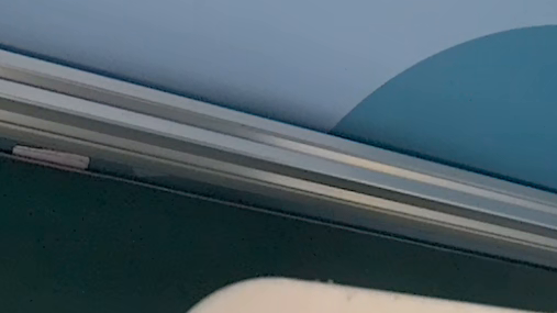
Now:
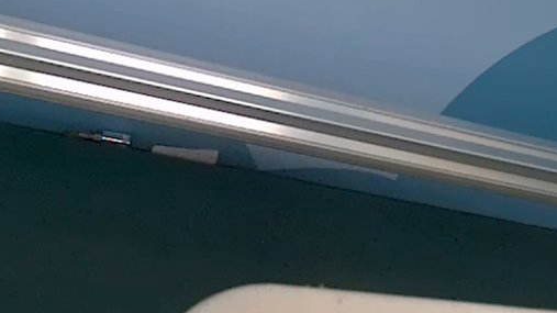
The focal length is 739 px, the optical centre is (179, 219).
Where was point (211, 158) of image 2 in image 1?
[80, 164]
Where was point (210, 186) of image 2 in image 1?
[76, 194]
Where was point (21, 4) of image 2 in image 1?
out of view
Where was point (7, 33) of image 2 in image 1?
out of view
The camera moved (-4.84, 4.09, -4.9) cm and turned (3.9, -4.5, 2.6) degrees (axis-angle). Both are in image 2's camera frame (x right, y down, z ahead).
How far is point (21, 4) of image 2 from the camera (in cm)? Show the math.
Same point in image 1: out of view, so can't triangulate
Estimated depth ≈ 45.8 cm
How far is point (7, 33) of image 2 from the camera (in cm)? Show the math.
Same point in image 1: out of view, so can't triangulate
Estimated depth ≈ 41.8 cm
